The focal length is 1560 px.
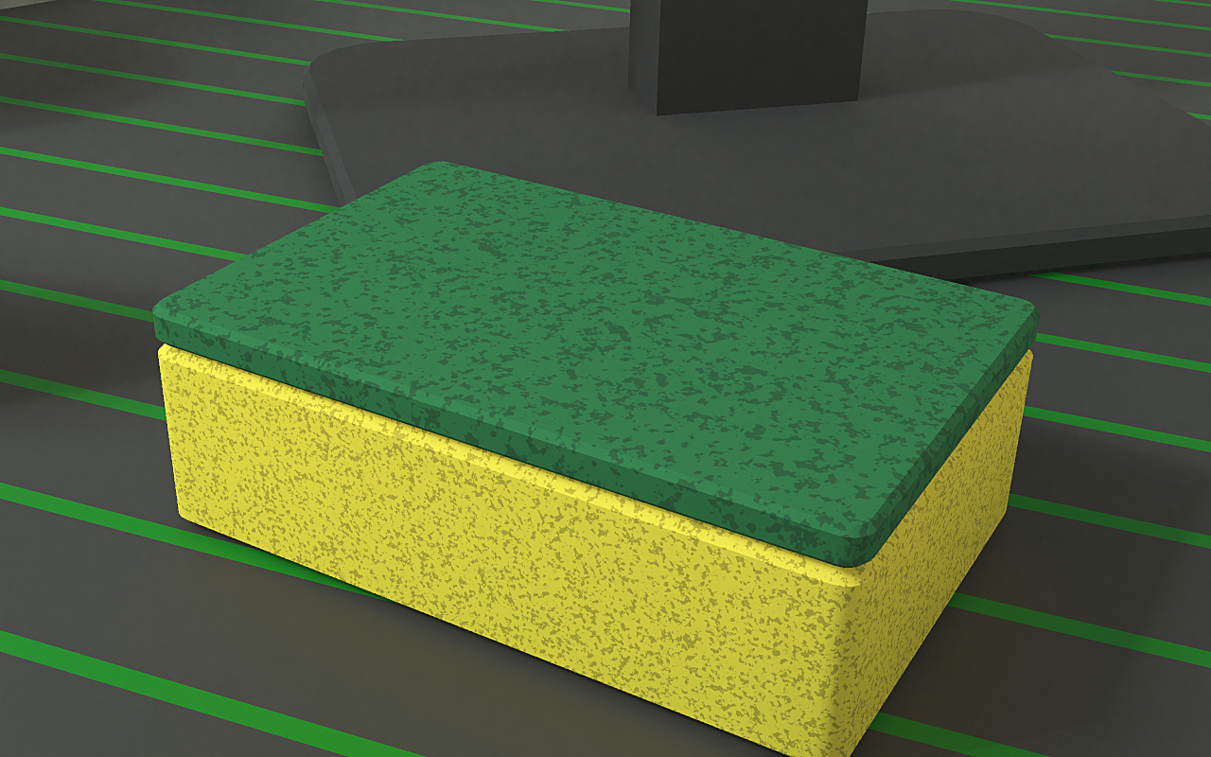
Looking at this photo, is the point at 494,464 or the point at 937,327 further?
the point at 937,327

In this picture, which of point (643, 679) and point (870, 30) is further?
point (870, 30)

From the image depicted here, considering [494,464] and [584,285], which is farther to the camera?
[584,285]

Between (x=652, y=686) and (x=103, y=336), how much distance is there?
0.149 meters

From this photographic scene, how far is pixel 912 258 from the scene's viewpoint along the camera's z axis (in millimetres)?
324

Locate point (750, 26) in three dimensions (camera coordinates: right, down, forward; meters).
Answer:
(0.036, -0.087, 0.388)

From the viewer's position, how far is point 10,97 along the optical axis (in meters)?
0.424

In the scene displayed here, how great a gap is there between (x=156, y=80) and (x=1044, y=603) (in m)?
0.305

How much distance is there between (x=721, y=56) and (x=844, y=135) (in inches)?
1.46

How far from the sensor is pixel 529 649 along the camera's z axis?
8.53 inches

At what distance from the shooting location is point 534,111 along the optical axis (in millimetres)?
394

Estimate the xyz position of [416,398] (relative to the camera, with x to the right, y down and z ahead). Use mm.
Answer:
(-25, 3, 208)

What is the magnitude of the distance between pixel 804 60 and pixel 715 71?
24 mm

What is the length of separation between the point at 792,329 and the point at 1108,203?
0.496 ft

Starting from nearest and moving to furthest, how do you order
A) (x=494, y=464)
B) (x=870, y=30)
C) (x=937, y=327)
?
(x=494, y=464) → (x=937, y=327) → (x=870, y=30)

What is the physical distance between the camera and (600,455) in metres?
0.196

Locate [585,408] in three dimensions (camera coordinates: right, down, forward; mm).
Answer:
(-3, 4, 205)

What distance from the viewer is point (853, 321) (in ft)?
0.752

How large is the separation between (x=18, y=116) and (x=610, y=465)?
27.8cm

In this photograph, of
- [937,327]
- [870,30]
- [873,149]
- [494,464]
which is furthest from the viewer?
[870,30]

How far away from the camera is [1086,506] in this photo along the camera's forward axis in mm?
257

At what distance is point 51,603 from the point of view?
0.748ft

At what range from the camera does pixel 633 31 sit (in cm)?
40.3
